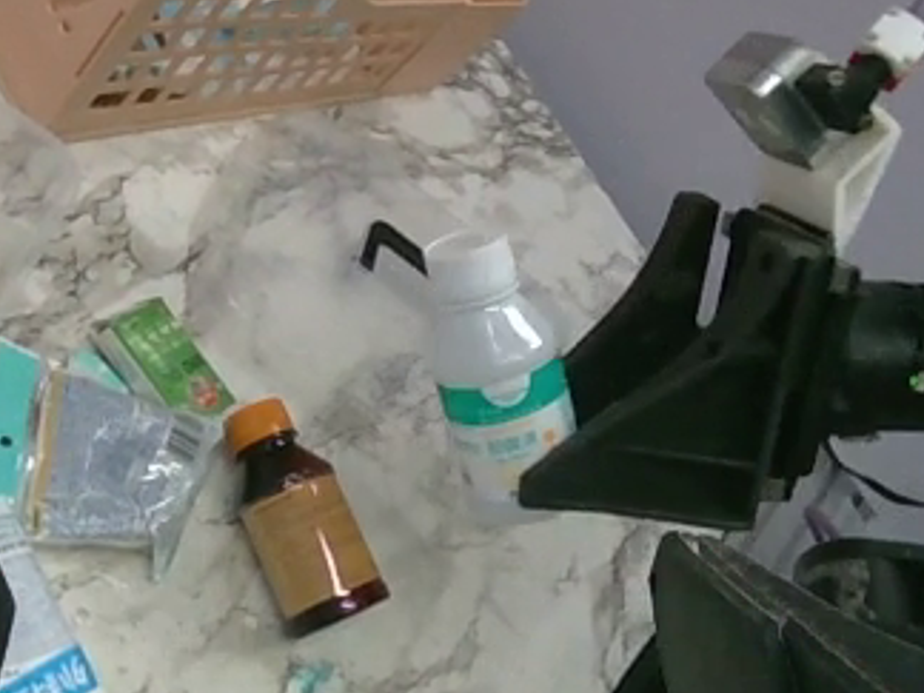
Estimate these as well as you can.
**Is there more horizontal room between the orange cap at (x=252, y=420) and the left edge of the photo than between it and the right edge?**
no

**Scanning this image right to left, as in Arabic, would you reach the bottle at (x=317, y=563) before or after the centre?**
after

